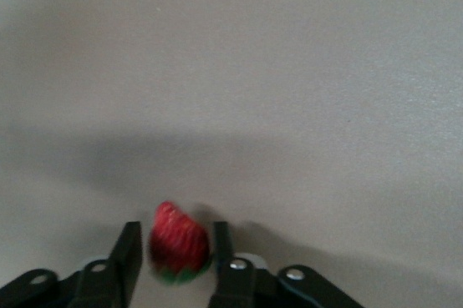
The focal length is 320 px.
the red strawberry camera range ... 138 mm
